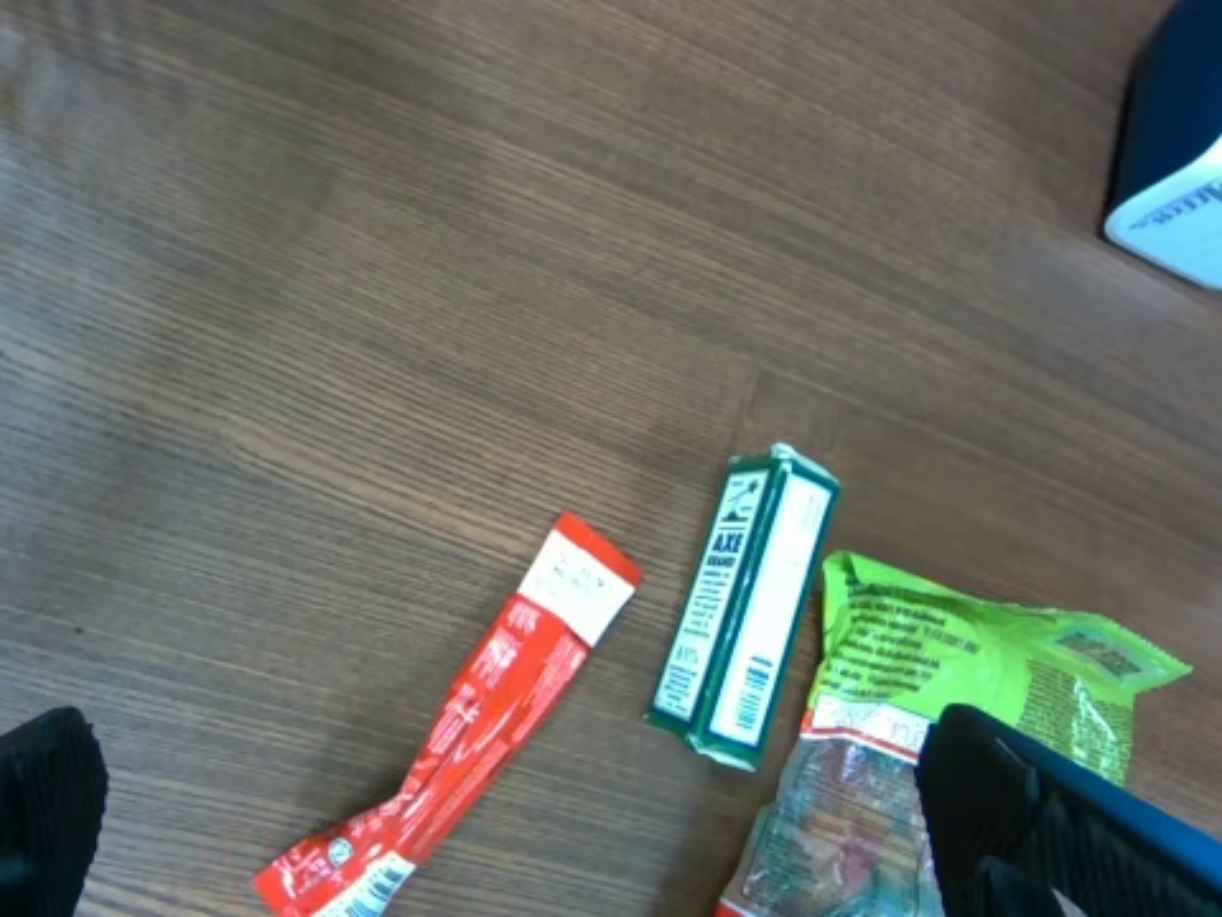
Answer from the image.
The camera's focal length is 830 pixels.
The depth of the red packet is nine inches.
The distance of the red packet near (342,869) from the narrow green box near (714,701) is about five inches.
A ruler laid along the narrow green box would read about four inches.
